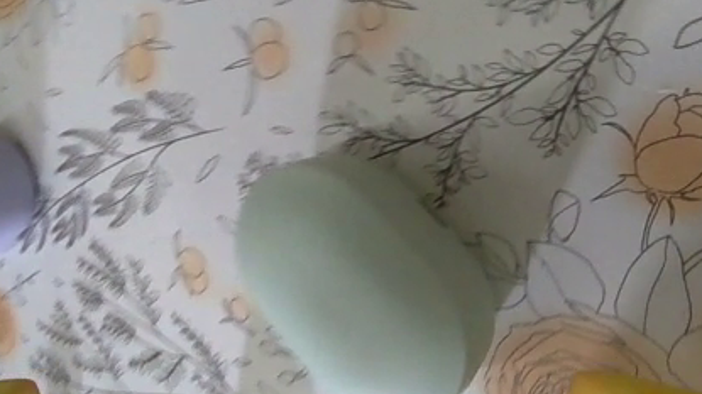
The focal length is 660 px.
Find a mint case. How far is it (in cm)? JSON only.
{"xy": [364, 286], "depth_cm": 12.9}
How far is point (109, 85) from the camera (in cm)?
20.1
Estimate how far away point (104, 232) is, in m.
0.215
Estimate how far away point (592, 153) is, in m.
0.125
